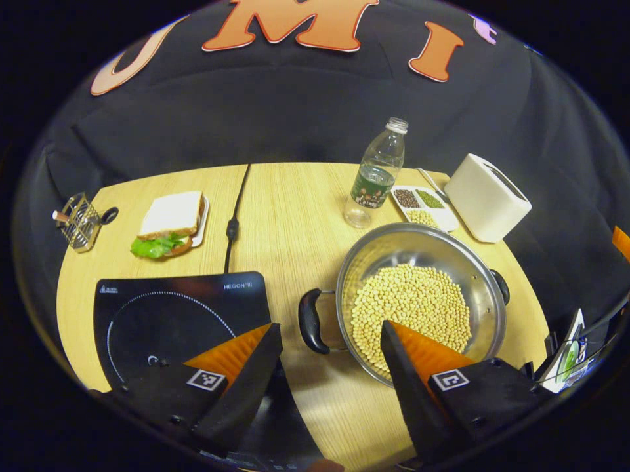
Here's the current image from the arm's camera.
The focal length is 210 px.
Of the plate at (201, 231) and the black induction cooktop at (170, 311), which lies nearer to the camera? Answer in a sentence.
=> Between the plate at (201, 231) and the black induction cooktop at (170, 311), the one that comes first in depth is the black induction cooktop.
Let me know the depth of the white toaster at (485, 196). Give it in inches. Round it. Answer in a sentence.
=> The z-distance from the camera to the white toaster at (485, 196) is 14 inches.
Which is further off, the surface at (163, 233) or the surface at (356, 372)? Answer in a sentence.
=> Between the surface at (163, 233) and the surface at (356, 372), the more distant from the lens is the surface at (163, 233).
